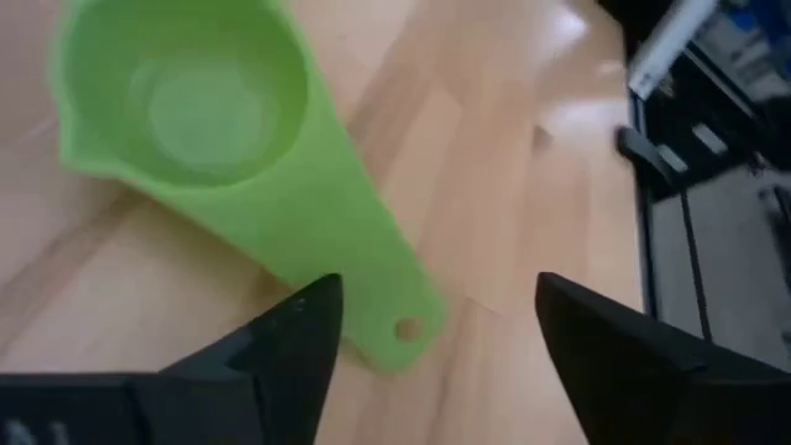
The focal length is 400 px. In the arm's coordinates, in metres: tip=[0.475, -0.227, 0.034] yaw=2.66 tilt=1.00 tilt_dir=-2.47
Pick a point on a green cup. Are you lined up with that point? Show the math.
Green cup: pixel (199, 119)
Where the gripper would land, going straight down: (394, 317)
Gap right in the picture ~ -0.069 m
Gap up in the picture ~ 0.048 m
Picture right, in the arm's axes = (cos(yaw), sin(yaw)) = (cos(2.66), sin(2.66)) = (-0.886, 0.463)
Picture up, in the arm's axes = (-sin(yaw), cos(yaw)) = (-0.463, -0.886)
Move = gap right * picture right + gap up * picture up = -0.069 * (-0.886, 0.463) + 0.048 * (-0.463, -0.886) = (0.039, -0.074) m
Goal = tip + move = (0.475, -0.227) + (0.039, -0.074) = (0.514, -0.301) m
Length of the move = sqrt(0.039**2 + (-0.074)**2) = 0.084 m
Lined up (within 0.02 m)? 0.084 >= 0.02, so no
